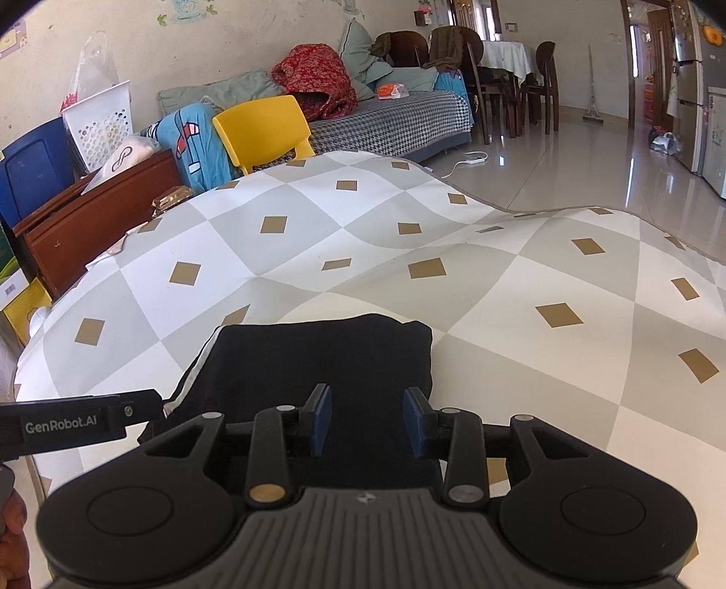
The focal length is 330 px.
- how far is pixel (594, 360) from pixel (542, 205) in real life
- Approx. 118.1 cm
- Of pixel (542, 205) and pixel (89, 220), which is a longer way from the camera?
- Pixel (542, 205)
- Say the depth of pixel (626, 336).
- Approx. 26.6 cm
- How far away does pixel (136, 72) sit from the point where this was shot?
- Approx. 86.3 cm
